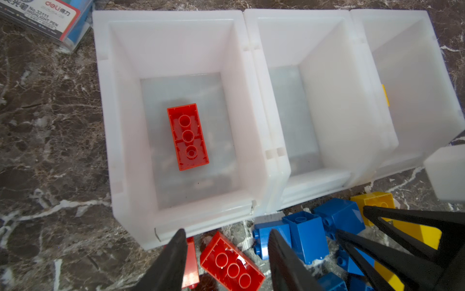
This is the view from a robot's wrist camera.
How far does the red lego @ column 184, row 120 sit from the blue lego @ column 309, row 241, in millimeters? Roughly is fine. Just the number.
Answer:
186
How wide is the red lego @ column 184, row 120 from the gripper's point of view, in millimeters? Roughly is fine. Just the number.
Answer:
32
